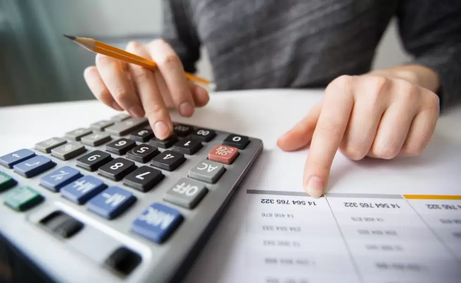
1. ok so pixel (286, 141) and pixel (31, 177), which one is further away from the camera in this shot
Pixel (286, 141) is the farther one.
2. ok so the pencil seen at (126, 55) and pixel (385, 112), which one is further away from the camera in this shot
The pencil seen at (126, 55) is the farther one.
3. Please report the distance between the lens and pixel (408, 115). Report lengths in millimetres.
Looks like 207 mm.
